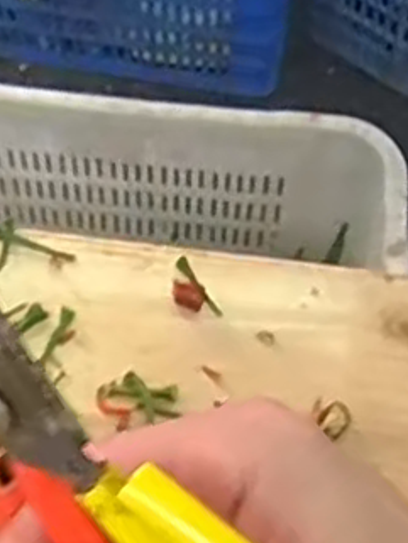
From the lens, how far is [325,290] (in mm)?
433

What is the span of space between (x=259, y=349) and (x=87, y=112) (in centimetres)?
67.7

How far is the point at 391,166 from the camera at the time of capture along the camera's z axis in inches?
39.99

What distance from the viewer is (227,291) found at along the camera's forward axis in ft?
1.423

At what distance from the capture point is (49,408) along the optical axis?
204 millimetres

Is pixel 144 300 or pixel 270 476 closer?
pixel 270 476

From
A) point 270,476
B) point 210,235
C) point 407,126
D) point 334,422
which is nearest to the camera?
point 270,476

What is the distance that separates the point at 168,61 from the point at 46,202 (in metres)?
0.321

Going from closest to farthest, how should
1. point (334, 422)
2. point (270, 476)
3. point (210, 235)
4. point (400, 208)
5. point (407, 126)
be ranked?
point (270, 476) < point (334, 422) < point (400, 208) < point (210, 235) < point (407, 126)

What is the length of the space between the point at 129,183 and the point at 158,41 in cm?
28.8

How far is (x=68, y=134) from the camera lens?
3.533 feet

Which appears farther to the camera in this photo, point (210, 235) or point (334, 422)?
point (210, 235)

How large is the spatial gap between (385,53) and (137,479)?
126.0cm

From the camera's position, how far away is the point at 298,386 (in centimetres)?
41.2

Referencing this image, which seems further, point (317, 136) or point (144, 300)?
point (317, 136)

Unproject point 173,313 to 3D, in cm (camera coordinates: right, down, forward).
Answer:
(-1.2, 1.6, 42.7)

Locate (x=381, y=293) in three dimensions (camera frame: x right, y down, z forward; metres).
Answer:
(0.072, 0.009, 0.432)

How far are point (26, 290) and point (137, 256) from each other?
0.047 m

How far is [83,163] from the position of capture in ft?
3.670

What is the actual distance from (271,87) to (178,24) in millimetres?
189

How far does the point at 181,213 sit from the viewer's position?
46.43 inches

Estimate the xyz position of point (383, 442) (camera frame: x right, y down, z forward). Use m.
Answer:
(0.067, 0.064, 0.406)

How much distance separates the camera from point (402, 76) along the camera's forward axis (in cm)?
140.1
